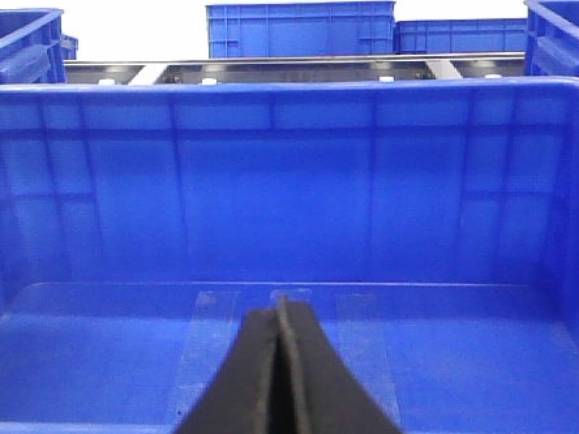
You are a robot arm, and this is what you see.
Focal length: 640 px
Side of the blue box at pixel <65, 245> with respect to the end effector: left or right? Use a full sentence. To grasp the blue box at pixel <65, 245>, the jaws have to slide left.
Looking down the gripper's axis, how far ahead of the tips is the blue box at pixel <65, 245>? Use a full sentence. Ignoring sideways offset, the blue box at pixel <65, 245> is ahead of the fingertips along the gripper's pointing direction by 336 millimeters.
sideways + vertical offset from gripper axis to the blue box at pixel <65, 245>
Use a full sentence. To center the blue box at pixel <65, 245> on the tool axis, the gripper moves 152 millimeters left and 143 millimeters down.
